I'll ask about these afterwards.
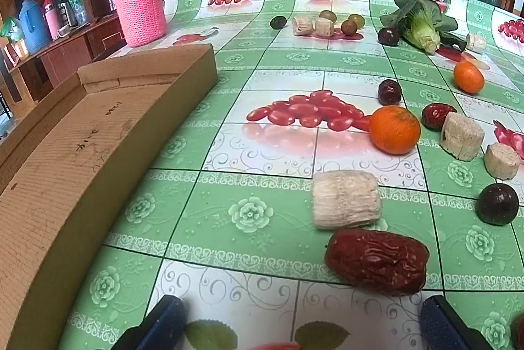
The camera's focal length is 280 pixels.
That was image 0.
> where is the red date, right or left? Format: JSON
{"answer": "right"}
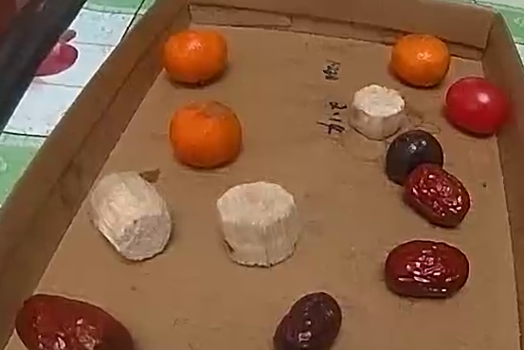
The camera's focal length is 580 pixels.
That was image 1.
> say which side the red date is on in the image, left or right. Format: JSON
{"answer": "left"}
